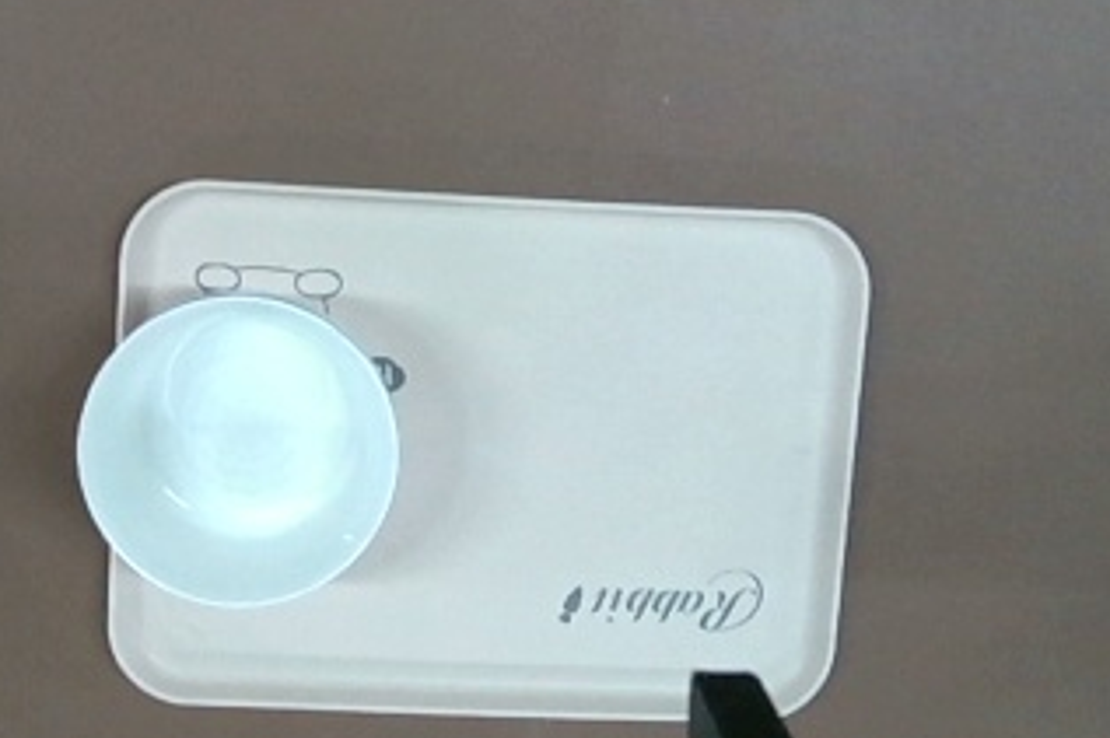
Is the width of the white bowl seen at (239, 435) above 200 millimetres?
No
Find the depth of the cream rectangular tray seen at (628, 400). No need to be exact. Don't use digits.
Five hundred sixty-four millimetres
